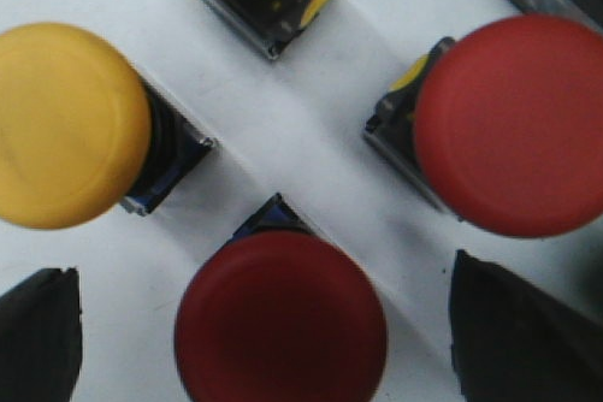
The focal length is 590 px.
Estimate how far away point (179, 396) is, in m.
0.181
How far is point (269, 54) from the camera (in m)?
0.163
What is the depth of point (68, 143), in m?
0.107
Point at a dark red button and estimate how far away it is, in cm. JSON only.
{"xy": [279, 333], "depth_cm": 10.5}
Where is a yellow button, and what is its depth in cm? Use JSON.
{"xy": [49, 123], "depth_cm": 10.7}
